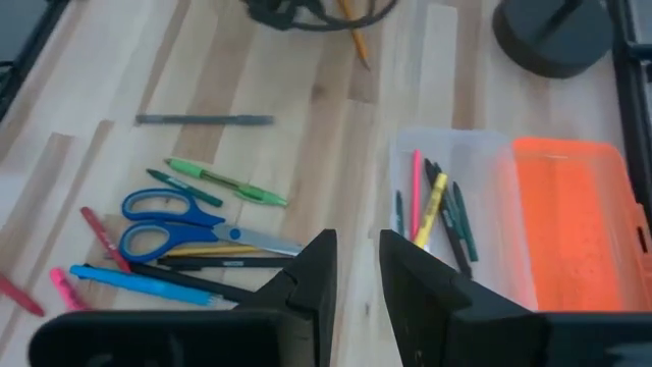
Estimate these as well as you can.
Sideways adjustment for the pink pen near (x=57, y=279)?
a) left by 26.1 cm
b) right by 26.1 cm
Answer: a
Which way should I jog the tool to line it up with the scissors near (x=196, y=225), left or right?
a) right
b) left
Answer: b
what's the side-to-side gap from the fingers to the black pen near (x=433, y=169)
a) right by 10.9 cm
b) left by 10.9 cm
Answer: a
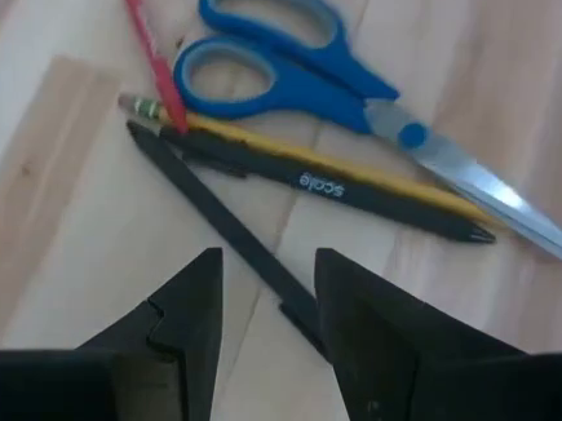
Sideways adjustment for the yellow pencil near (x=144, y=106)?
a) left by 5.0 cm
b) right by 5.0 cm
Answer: a
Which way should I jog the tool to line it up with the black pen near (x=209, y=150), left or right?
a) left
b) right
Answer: a
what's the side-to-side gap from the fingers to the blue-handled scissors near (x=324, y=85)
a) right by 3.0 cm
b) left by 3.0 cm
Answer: a
